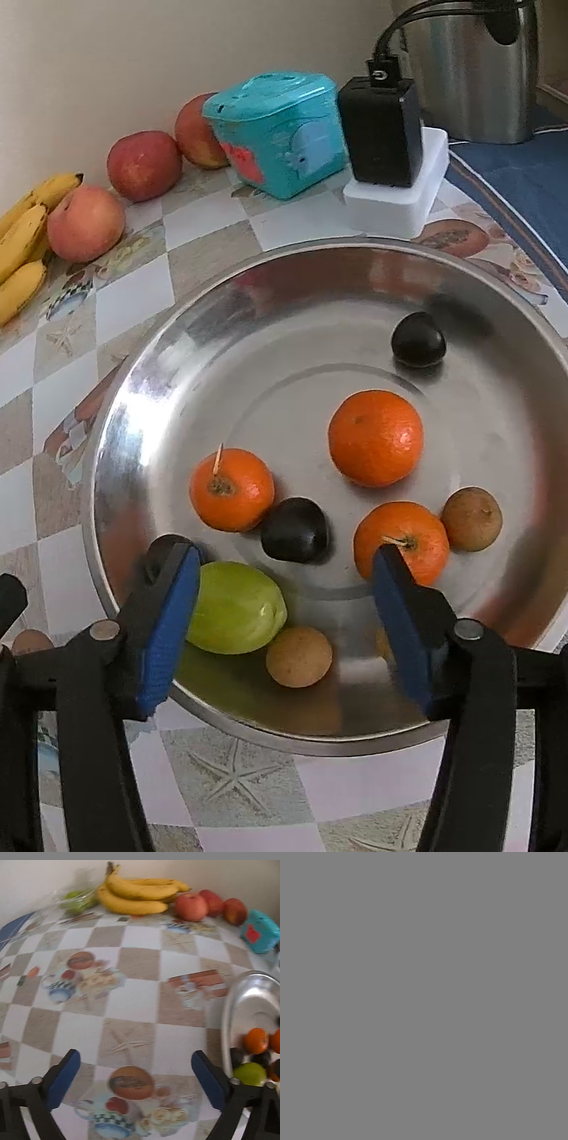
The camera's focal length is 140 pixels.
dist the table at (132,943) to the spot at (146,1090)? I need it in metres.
0.221
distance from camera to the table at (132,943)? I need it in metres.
0.231
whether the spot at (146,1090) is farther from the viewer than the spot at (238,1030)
no
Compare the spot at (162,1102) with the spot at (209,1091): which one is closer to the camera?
spot at (209,1091)
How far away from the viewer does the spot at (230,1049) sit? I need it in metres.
0.143
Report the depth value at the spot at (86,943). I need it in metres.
0.236
